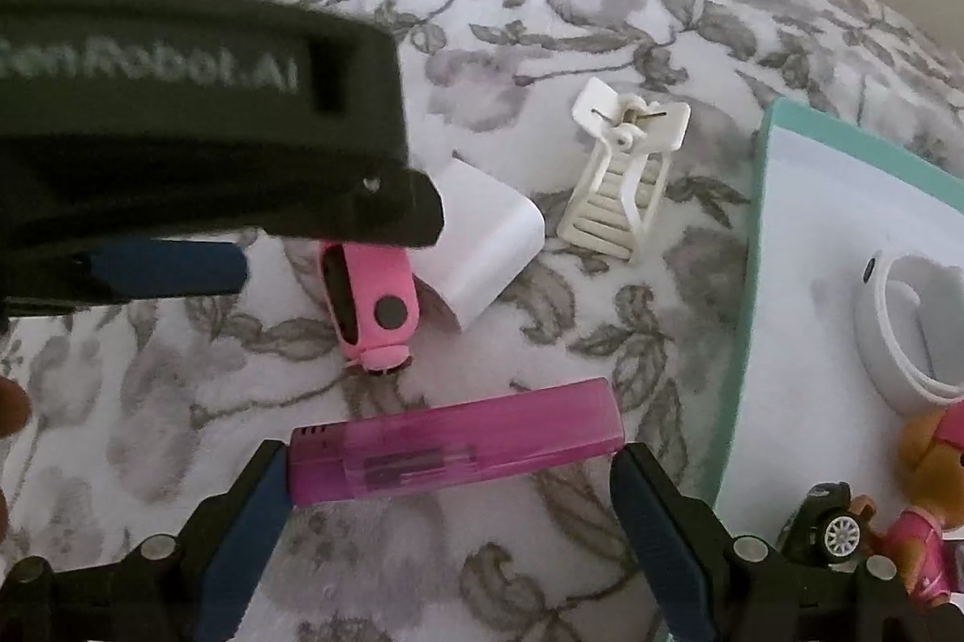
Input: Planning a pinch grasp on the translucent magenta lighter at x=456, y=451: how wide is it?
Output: Just about 19 mm.
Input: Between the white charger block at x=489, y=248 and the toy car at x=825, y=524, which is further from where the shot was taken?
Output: The white charger block is the more distant one.
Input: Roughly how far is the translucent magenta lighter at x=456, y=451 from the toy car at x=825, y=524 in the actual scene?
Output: The distance is about 93 mm.
